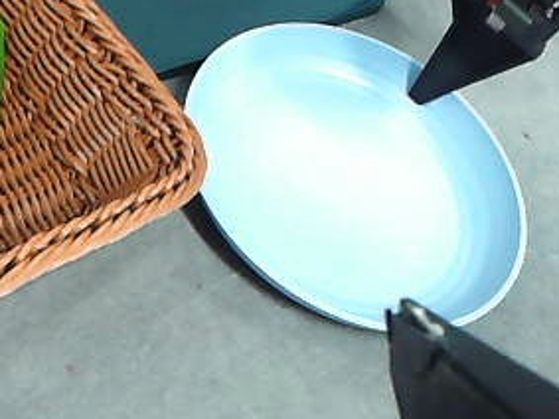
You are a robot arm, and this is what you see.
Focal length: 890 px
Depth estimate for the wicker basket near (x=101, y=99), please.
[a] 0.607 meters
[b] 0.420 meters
b
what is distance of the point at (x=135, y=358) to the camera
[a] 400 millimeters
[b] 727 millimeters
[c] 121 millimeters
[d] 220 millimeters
a
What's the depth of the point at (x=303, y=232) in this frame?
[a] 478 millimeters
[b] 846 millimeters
a
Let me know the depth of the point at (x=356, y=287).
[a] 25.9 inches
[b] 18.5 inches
b
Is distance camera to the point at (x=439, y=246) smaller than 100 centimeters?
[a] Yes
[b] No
a
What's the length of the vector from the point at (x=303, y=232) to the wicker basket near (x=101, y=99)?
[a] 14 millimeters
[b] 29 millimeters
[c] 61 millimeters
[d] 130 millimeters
d
